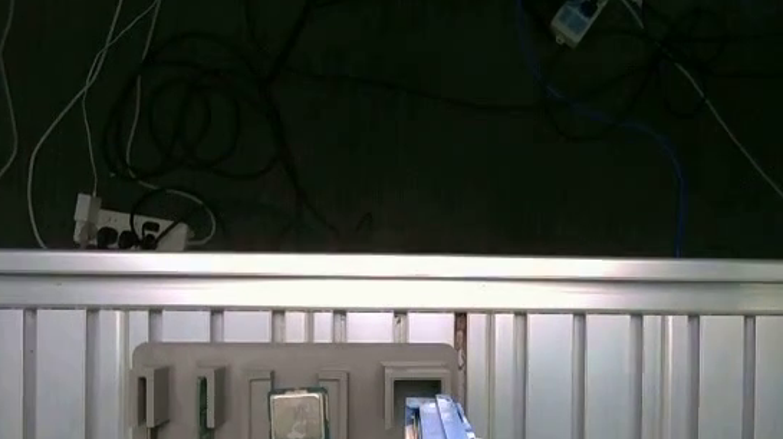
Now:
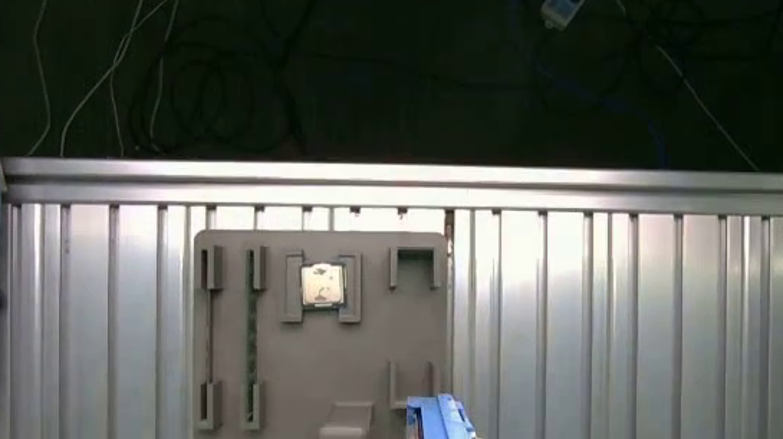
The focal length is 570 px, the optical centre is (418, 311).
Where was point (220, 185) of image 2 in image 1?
[166, 283]
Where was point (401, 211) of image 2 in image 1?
[399, 314]
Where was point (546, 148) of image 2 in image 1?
[557, 175]
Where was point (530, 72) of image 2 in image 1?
[540, 92]
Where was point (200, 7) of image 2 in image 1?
[180, 22]
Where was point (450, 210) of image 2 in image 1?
[461, 312]
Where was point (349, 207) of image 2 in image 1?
[333, 310]
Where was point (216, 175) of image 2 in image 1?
[160, 271]
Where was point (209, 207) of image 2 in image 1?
[152, 311]
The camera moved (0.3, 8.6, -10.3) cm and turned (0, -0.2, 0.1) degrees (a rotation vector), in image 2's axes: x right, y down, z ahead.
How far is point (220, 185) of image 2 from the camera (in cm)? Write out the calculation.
Match in image 1: (166, 283)
Lens distortion: small
Without the rotation = (166, 283) rotated by (0, 0.2, -0.1) degrees = (168, 283)
Disparity in y = 283 - 185 = 98 px
Pixels from centre = 283 - 311 = -28 px
Depth = (focal length * move down - pixels from centre * move ahead) / disparity = (570 * 8.6 - (-28) * (-10.3)) / 98 = (4902 - 288.4) / 98 = 4613.6 / 98 = 47.1 cm
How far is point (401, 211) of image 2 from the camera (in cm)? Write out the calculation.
Match in image 1: (399, 314)
Lens distortion: small
Without the rotation = (399, 314) rotated by (0, 0.2, -0.1) degrees = (401, 314)
Disparity in y = 314 - 211 = 103 px
Pixels from centre = 314 - 311 = 3 px
Depth = (focal length * move down - pixels from centre * move ahead) / disparity = (570 * 8.6 - 3 * (-10.3)) / 103 = (4902 - (-30.9)) / 103 = 4932.9 / 103 = 47.9 cm
